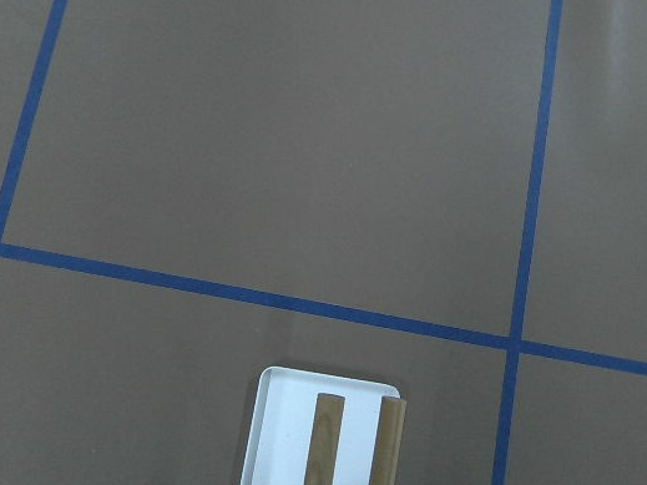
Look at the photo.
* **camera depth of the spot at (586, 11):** 50 centimetres
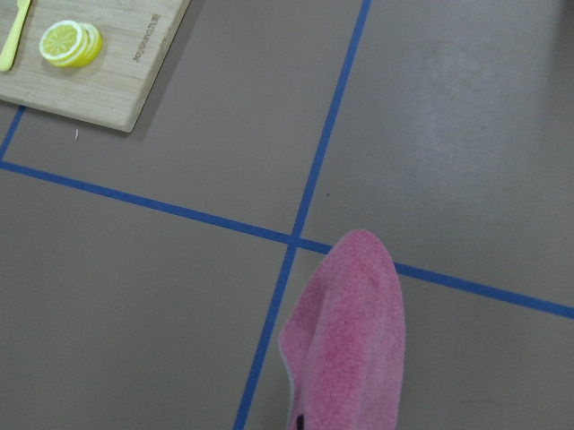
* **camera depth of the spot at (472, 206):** 40 centimetres
